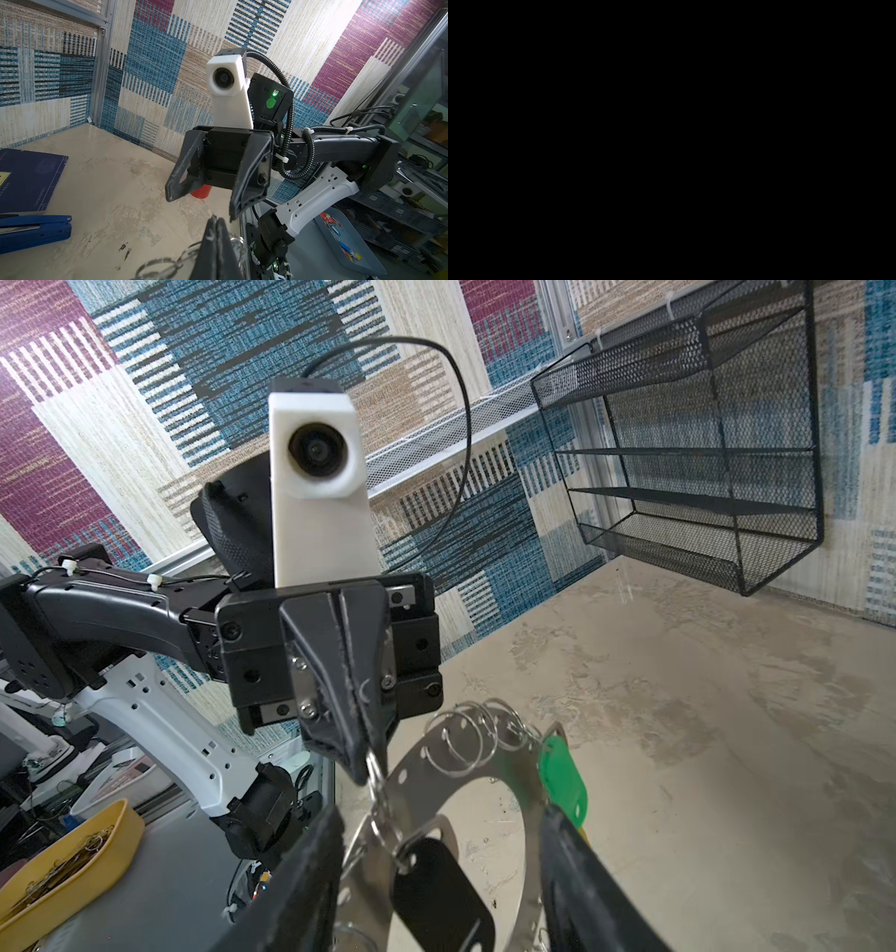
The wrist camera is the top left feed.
(1) Is it the spot at <68, 59> or the spot at <261, 84> that's farther from the camera?
Solution: spot at <68, 59>
(2) If you measured from the camera, would the spot at <374, 167> or the spot at <148, 64> be closer?
Solution: spot at <374, 167>
(3) How far is the spot at <374, 167> located from the spot at <261, 84>? In metres, please. Leave out the unit.
Solution: 0.310
